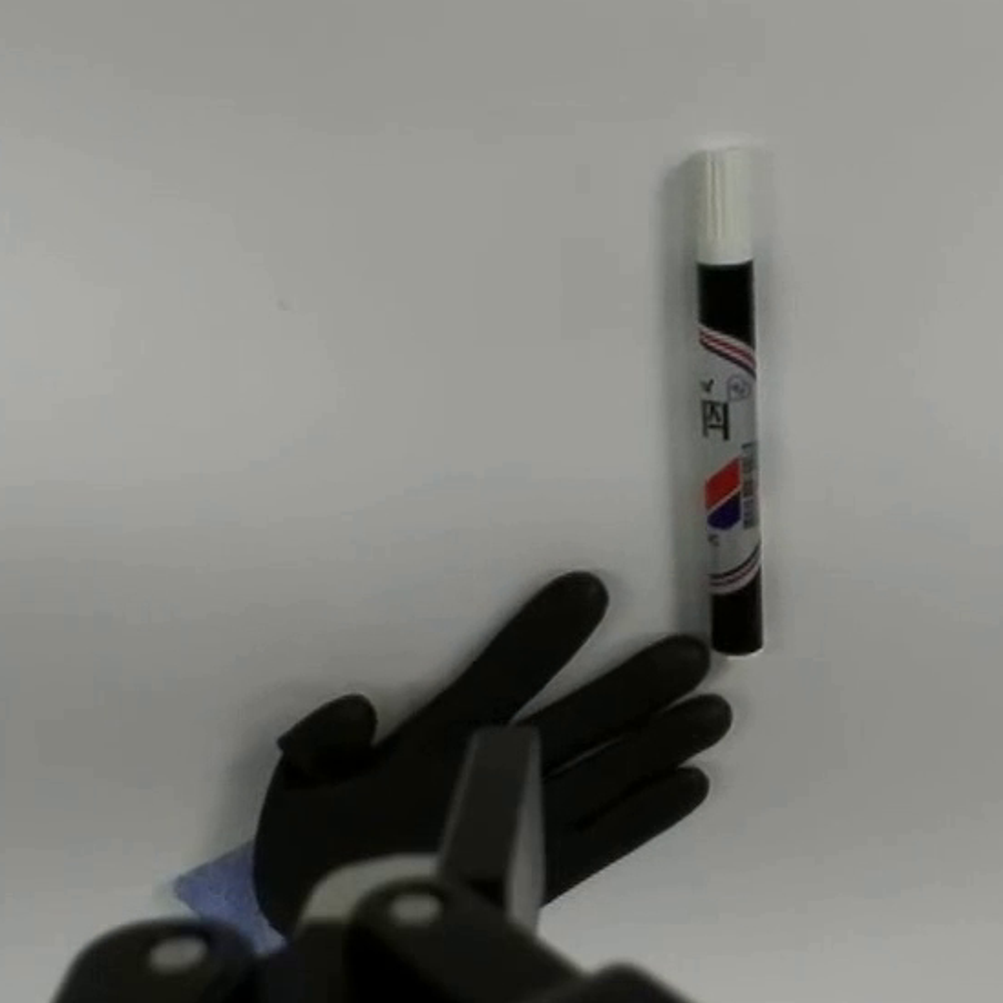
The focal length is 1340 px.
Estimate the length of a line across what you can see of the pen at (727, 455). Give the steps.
Physical size ~ 14.4 cm
Endpoints: (720, 150), (732, 654)
Apparent size = sqrt((732 - 720)**2 + (654 - 150)**2) = 504 px
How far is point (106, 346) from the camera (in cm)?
37.8
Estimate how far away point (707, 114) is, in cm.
35.1
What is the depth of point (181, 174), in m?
0.36
